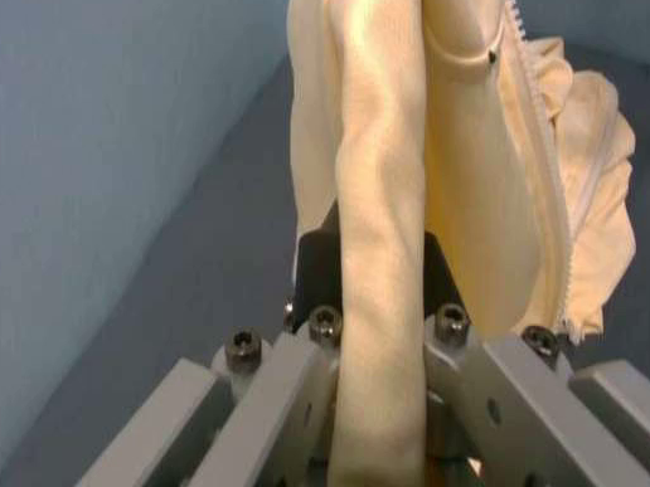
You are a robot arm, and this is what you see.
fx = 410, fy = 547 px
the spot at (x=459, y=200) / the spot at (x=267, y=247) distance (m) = 0.404
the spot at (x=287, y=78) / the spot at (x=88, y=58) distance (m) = 0.334
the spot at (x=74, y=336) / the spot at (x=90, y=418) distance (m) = 0.088
